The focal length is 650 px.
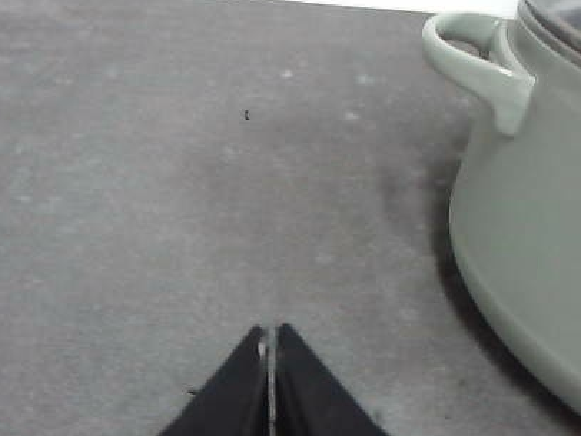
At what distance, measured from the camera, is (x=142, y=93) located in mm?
486

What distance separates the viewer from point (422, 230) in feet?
1.218

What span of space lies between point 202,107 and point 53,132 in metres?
0.107

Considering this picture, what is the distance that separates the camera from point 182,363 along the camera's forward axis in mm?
275

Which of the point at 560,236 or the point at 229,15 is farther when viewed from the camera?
the point at 229,15

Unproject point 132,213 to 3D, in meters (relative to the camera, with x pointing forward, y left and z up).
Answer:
(0.359, 0.088, 0.002)

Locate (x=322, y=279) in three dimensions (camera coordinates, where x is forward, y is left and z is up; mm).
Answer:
(328, -16, -31)

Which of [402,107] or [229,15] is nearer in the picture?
[402,107]

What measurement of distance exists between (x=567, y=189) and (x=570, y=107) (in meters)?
0.028

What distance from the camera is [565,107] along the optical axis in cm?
22.4

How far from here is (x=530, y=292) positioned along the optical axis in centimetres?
25.1

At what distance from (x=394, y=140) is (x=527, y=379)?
21.5cm

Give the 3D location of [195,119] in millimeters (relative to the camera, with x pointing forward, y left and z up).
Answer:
(459, 68, 71)

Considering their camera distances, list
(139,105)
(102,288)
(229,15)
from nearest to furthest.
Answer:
(102,288), (139,105), (229,15)

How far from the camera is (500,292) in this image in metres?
0.268

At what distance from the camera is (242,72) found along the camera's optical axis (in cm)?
53.9

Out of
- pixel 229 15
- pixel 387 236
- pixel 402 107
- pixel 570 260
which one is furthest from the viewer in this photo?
pixel 229 15

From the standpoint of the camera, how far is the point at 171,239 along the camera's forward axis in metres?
0.344

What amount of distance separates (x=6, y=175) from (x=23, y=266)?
88mm

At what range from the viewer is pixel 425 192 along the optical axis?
40.6cm

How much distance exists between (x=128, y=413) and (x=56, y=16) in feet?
1.560

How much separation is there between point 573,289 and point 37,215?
264 mm

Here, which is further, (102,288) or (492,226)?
(102,288)
